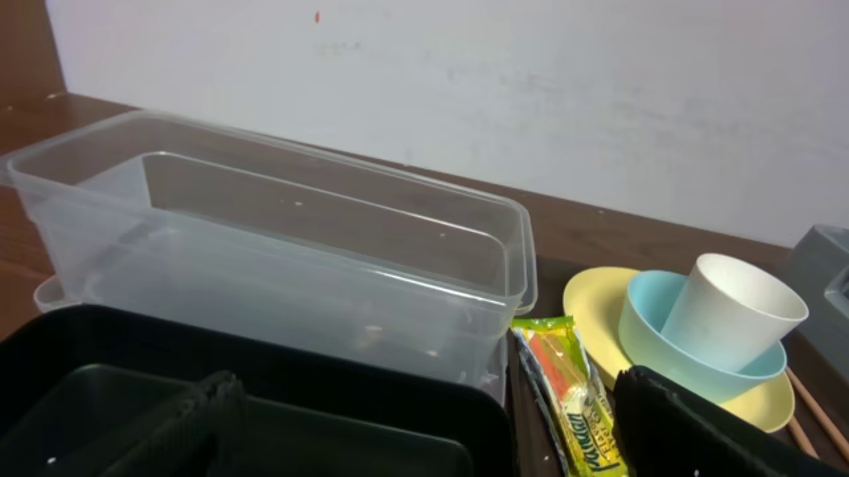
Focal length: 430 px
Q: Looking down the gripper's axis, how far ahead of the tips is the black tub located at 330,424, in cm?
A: Around 10.9 cm forward.
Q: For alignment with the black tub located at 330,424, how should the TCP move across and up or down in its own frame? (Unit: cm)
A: Move the gripper 5.7 cm to the left and 13.8 cm down.
